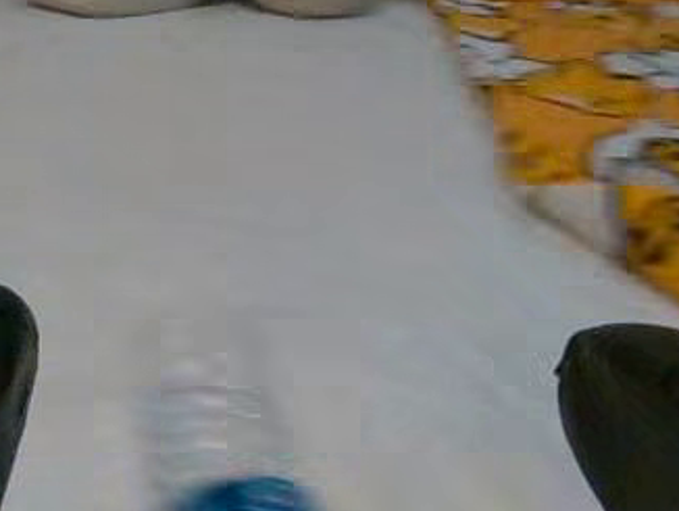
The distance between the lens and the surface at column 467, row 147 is 646 millimeters.
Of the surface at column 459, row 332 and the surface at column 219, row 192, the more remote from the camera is the surface at column 219, row 192.
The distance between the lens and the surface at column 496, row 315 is 434 millimeters.
